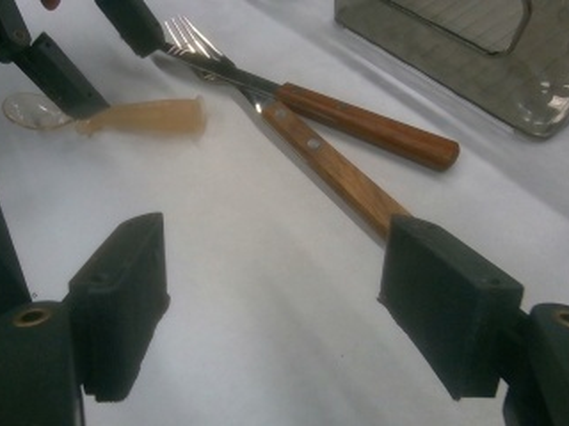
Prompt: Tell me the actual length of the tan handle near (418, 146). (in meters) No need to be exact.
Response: 0.10 m

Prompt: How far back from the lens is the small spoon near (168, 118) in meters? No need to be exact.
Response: 0.22 m

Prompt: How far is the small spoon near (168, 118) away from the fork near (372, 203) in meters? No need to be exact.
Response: 0.12 m

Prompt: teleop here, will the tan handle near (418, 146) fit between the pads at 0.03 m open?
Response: yep

